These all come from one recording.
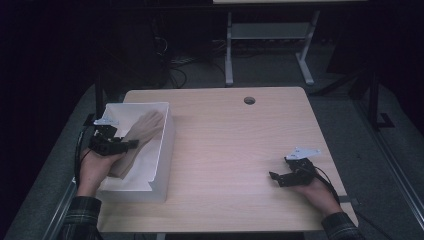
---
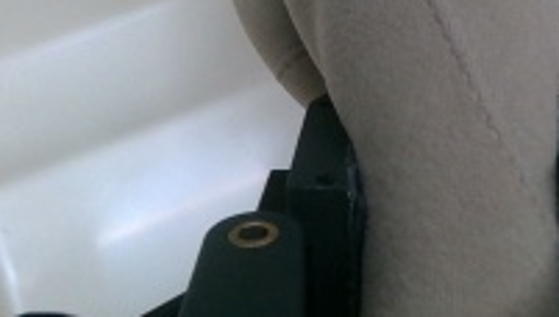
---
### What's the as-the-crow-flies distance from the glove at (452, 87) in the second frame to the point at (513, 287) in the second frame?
1.1 inches.

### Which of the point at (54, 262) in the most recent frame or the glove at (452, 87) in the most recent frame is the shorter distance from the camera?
The glove at (452, 87) in the most recent frame.

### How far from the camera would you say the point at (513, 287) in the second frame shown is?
3.0 inches.

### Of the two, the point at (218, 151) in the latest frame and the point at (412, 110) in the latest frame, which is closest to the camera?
The point at (412, 110) in the latest frame.

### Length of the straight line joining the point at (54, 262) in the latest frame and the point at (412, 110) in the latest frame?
7.4 inches.

